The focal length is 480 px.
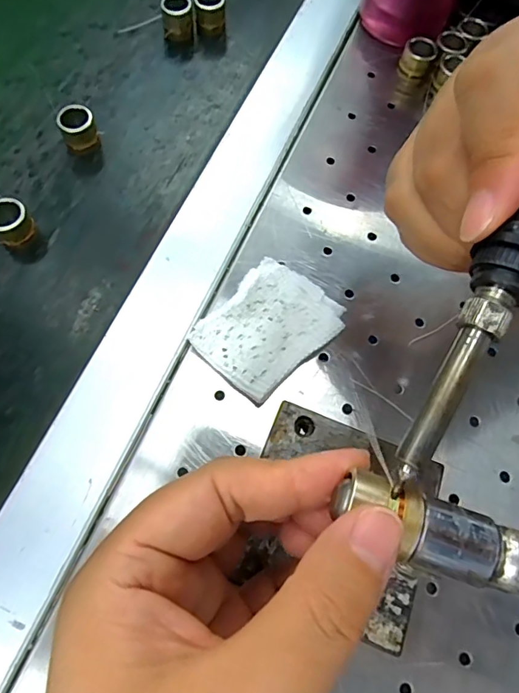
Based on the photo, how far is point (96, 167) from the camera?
0.28m

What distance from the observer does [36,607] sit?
305 millimetres

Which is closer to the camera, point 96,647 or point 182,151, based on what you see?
point 96,647

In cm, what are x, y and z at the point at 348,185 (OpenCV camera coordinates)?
(5.1, -9.3, 27.8)

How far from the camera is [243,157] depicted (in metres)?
0.37

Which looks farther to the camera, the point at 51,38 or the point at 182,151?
the point at 51,38

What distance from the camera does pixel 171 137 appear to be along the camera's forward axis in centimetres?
28.8

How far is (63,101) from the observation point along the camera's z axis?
0.954ft

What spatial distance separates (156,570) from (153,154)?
0.24m

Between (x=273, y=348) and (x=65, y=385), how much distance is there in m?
0.10

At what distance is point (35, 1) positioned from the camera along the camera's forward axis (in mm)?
318

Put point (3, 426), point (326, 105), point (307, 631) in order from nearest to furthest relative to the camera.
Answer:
1. point (307, 631)
2. point (3, 426)
3. point (326, 105)

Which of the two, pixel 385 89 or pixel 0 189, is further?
pixel 385 89

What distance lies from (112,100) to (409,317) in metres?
0.22

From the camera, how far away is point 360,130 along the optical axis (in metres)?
0.29

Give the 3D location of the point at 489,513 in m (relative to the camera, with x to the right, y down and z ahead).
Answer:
(0.110, 0.080, 0.236)

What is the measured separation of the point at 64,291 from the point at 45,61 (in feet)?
0.55

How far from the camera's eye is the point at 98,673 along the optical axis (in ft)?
0.36

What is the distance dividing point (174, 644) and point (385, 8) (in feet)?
1.18

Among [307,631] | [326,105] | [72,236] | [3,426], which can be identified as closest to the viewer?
[307,631]

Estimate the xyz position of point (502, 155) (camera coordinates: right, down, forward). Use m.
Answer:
(0.065, -0.051, 0.129)

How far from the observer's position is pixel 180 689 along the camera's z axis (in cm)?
10.6

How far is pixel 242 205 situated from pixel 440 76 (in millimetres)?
164
